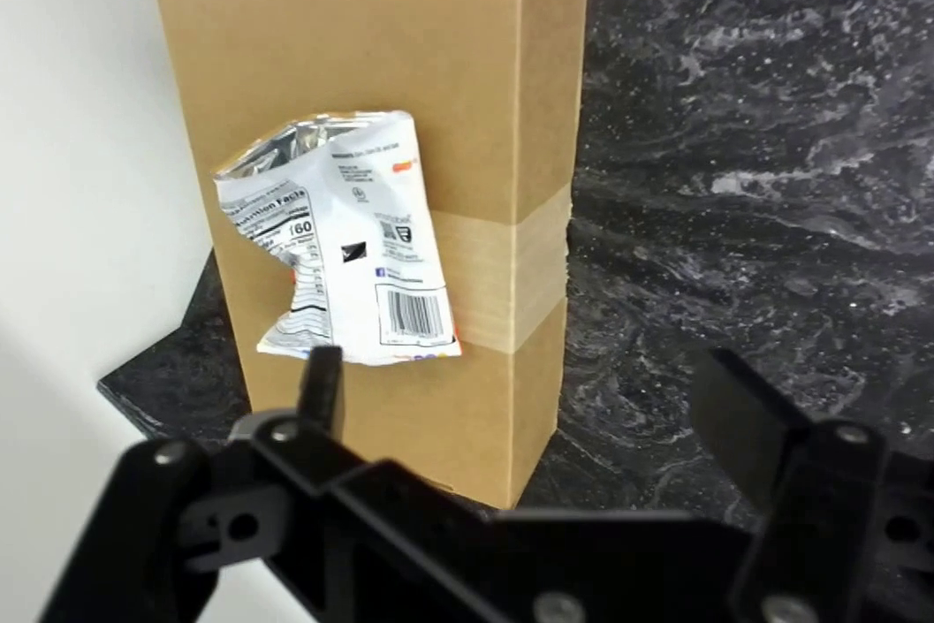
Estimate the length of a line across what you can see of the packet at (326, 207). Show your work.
Actual span ≈ 13.7 cm
Endpoints: (308, 120), (358, 363)
Span in pixels = √((358 − 308)² + (363 − 120)²) = 248 px
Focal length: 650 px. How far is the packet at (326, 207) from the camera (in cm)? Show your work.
Distance from the camera = focal length × actual span / span in pixels = 650 × 13.7 / 248 = 35.9 cm
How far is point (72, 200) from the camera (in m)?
0.681
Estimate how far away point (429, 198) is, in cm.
32.9
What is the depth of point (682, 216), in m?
0.351
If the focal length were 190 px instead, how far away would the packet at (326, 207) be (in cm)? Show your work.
Distance from the camera = focal length × actual span / span in pixels = 190 × 13.7 / 248 = 10.5 cm
